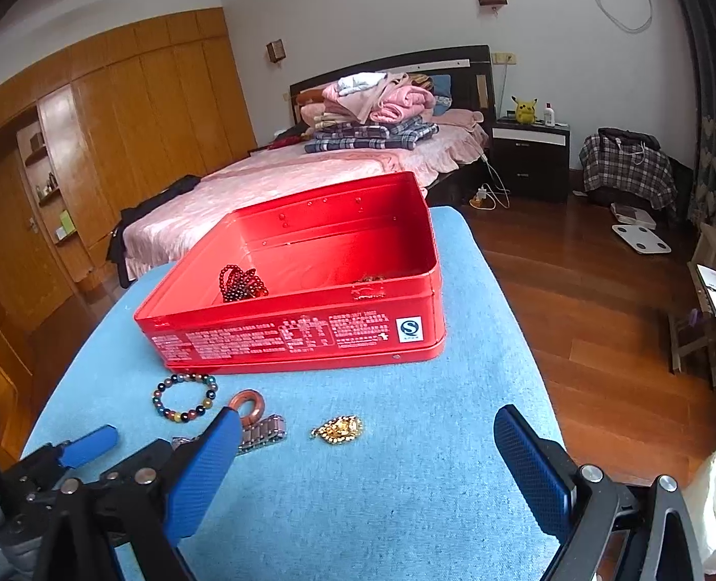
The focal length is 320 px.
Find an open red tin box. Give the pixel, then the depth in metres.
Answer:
(296, 336), 0.200 metres

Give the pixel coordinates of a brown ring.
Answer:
(248, 403)

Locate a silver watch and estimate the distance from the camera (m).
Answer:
(260,433), 0.175 m

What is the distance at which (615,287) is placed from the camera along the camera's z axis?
2.985 ft

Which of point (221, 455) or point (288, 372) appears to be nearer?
point (221, 455)

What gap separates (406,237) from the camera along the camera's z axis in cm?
35.2

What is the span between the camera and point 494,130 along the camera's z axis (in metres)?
1.588

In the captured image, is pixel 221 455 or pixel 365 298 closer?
pixel 221 455

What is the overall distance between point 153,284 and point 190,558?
0.443m

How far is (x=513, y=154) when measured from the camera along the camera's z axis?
158.9cm

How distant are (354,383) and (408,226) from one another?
22.1cm

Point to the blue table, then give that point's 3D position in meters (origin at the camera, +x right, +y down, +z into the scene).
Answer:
[368, 533], at (0.004, 0.117, 0.119)

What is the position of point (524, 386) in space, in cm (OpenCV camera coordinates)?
(10.3, 5.8, 16.8)

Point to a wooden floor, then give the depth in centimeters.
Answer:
(598, 298), 89.1 centimeters

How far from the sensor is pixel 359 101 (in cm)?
116.9

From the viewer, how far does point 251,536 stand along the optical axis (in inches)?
4.86

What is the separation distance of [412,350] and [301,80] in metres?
3.262

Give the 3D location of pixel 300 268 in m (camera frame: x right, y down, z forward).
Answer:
(-0.065, -0.025, 0.349)

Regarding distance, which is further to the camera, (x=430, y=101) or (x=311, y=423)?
(x=430, y=101)

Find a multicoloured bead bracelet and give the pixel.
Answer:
[185, 396]

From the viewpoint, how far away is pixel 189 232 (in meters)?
0.789

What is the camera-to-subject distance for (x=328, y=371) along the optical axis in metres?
0.216

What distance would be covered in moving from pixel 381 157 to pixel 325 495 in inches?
46.09
